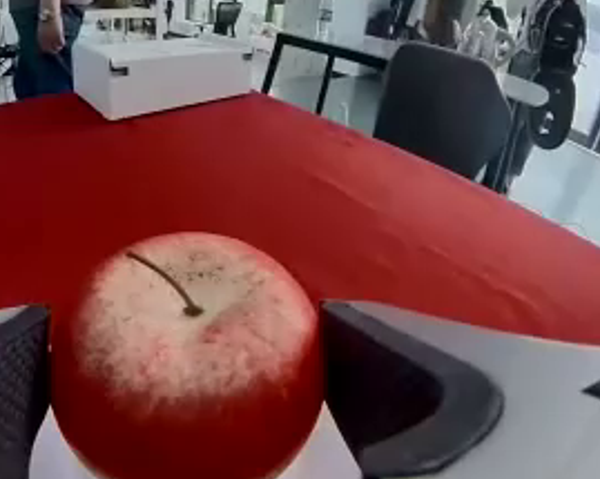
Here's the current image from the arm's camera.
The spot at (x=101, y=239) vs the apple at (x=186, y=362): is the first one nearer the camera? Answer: Nope.
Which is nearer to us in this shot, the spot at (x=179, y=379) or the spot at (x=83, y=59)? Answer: spot at (x=179, y=379)
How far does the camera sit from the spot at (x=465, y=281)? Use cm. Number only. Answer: 26.9
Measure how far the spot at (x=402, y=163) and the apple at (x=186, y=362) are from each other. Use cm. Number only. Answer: 38.2
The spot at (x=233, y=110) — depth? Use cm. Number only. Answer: 42.9
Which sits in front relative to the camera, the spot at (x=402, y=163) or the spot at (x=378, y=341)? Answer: spot at (x=378, y=341)
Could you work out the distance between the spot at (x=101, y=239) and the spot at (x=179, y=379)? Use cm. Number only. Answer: 18.4
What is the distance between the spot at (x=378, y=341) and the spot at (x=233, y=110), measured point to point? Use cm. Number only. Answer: 41.0
